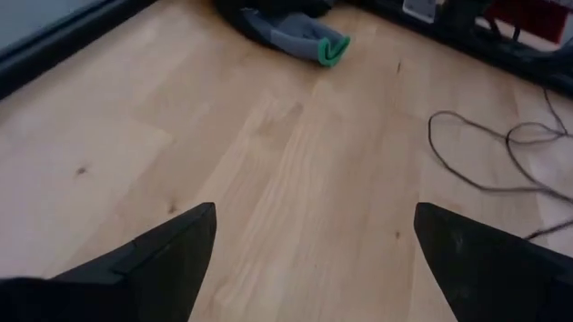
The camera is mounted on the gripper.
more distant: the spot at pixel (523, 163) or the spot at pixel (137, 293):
The spot at pixel (523, 163).
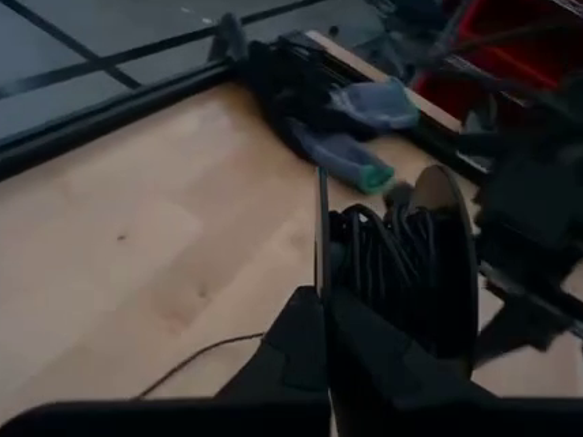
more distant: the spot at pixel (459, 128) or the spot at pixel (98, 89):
The spot at pixel (98, 89).
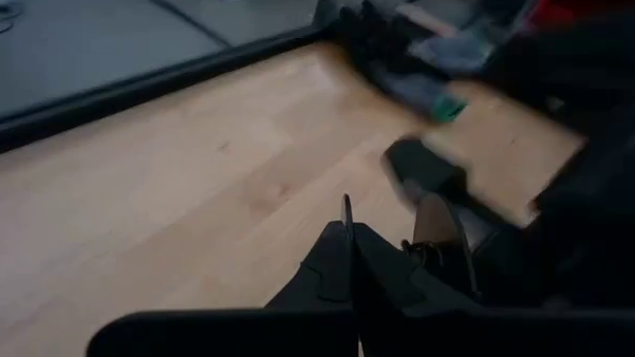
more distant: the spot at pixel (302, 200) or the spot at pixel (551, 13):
The spot at pixel (551, 13).
